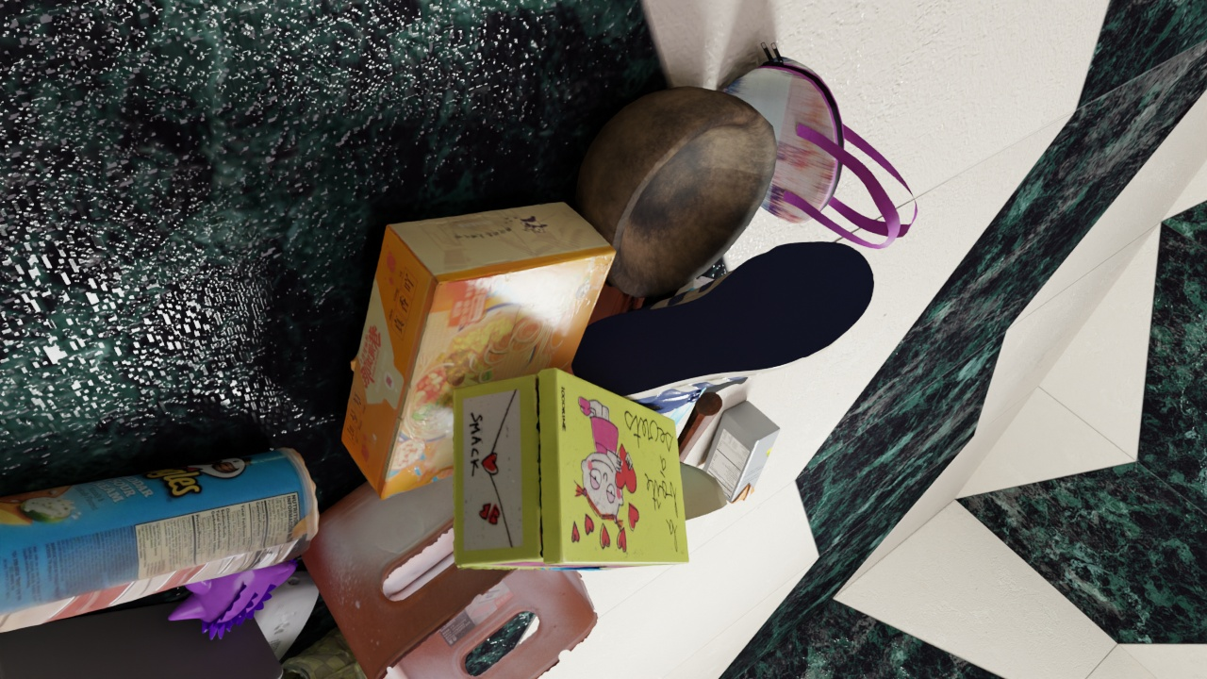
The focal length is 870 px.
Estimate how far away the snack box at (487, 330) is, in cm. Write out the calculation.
Opposite edges: (449, 216), (449, 475)
Real span ≈ 18.1 cm
Span in the image = 475 − 216 = 259 px
Depth = focal length × real span / span in the image = 870 × 18.1 / 259 = 60.8 cm
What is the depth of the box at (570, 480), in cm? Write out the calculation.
Opposite edges: (452, 476), (682, 476)
Real span ≈ 16.3 cm
Span in the image = 682 − 452 = 230 px
Depth = focal length × real span / span in the image = 870 × 16.3 / 230 = 61.7 cm
